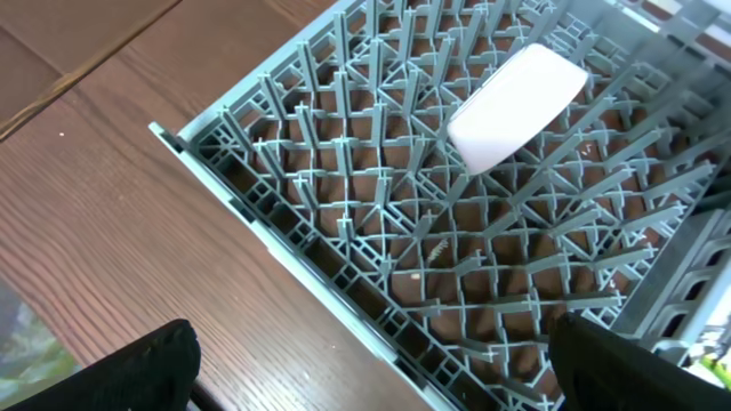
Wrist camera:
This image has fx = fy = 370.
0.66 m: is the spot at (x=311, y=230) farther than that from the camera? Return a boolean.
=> false
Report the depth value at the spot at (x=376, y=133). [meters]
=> It's 0.421 m away.
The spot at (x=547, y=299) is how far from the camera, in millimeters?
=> I'd say 384 mm.
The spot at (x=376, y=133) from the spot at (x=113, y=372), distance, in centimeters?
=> It's about 37.4 cm.
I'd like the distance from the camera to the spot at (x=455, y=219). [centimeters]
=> I'd say 40.8 cm.
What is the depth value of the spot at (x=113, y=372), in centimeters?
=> 7.0 cm or so.
